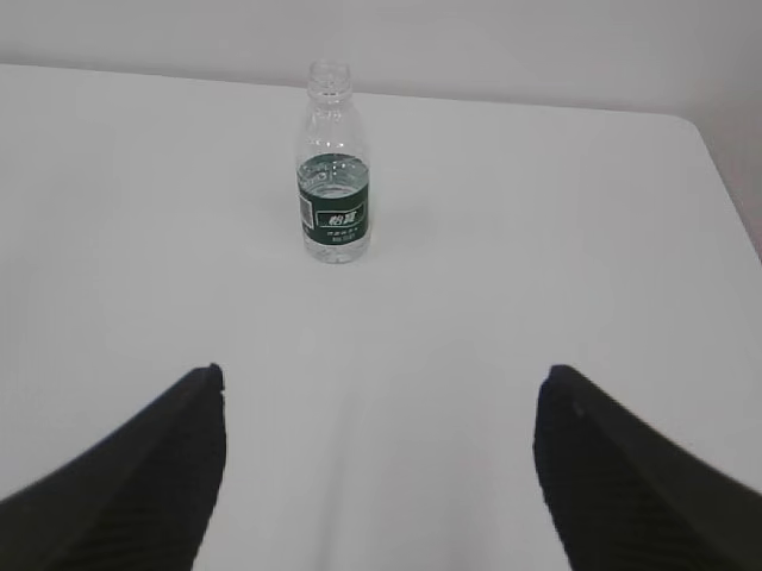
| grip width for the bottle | 57 mm |
